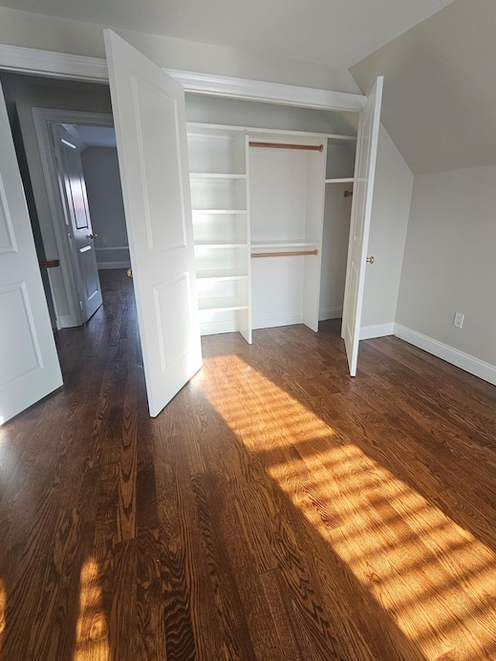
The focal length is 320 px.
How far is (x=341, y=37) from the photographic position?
197cm

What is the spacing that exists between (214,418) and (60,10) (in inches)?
99.6

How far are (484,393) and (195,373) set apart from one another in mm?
2195

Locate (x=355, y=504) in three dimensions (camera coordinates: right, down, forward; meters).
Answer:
(0.50, 0.80, 1.49)

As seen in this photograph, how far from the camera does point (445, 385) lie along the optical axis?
2.38 meters

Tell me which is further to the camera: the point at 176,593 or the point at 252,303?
the point at 252,303

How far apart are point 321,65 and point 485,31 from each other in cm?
117

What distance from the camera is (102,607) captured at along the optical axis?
118 cm

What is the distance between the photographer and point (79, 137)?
5.63 m

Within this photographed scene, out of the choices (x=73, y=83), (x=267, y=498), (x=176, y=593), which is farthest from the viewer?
(x=73, y=83)

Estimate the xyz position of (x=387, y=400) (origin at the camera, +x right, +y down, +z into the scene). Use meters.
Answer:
(0.99, 0.49, 2.23)

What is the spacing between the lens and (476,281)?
94.0 inches

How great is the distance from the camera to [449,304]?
2.64 m

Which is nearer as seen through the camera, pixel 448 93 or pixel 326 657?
pixel 326 657

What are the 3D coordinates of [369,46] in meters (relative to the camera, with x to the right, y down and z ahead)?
(0.83, -1.94, 2.05)

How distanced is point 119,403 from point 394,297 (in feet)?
8.87

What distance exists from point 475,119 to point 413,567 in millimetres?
2567

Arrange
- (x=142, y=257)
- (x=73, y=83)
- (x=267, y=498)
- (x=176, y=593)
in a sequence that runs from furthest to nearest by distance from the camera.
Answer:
1. (x=73, y=83)
2. (x=142, y=257)
3. (x=267, y=498)
4. (x=176, y=593)

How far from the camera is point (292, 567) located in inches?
49.5

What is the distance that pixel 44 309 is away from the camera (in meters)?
2.34

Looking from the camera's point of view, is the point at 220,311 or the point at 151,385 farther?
the point at 220,311

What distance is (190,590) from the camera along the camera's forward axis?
47.7 inches

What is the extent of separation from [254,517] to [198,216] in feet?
8.32
